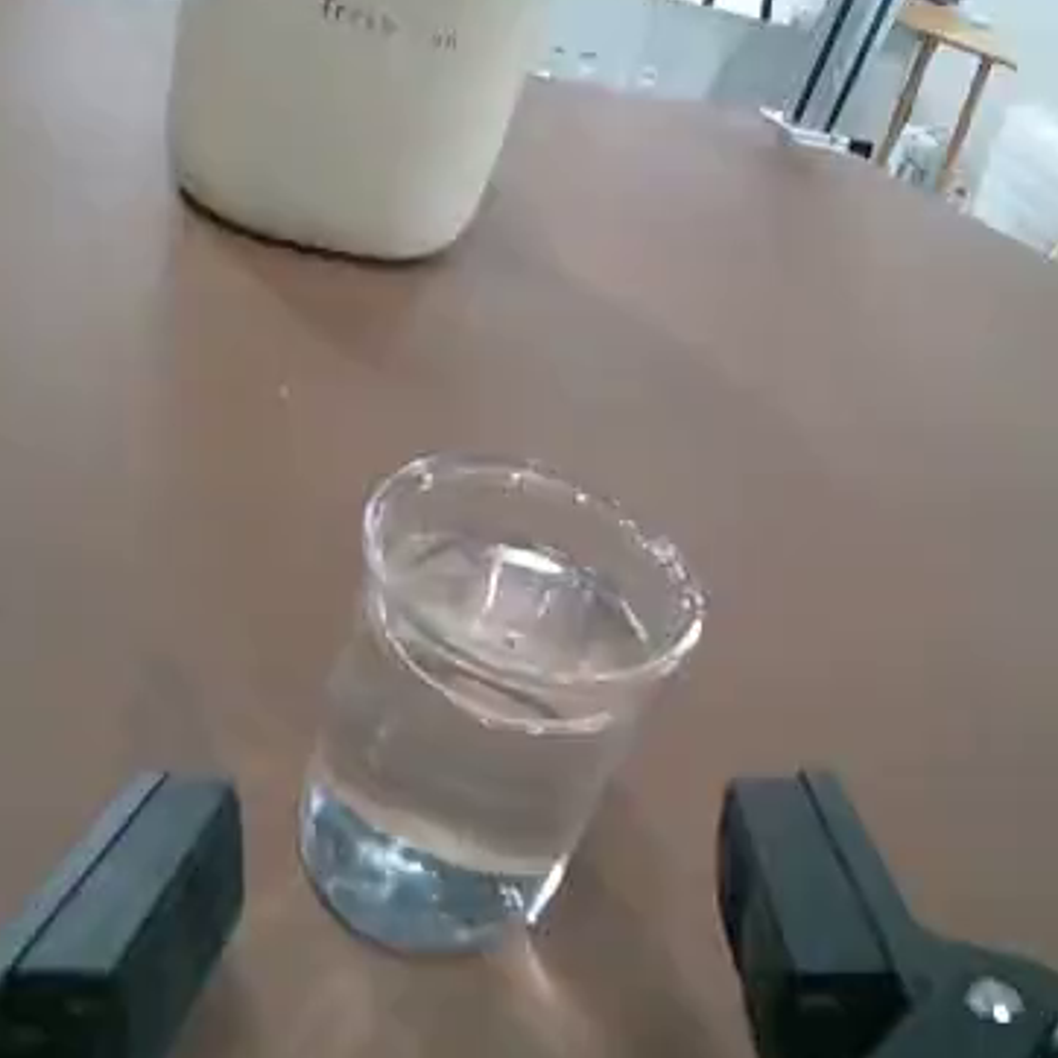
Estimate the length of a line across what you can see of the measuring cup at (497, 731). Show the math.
True size ≈ 8.7 cm
Endpoints: (449, 951), (554, 475)
Apparent size = √((554 - 449)² + (951 - 475)²) = 487 px
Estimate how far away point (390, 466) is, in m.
0.326
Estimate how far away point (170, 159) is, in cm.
46.1
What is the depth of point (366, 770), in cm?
18.9
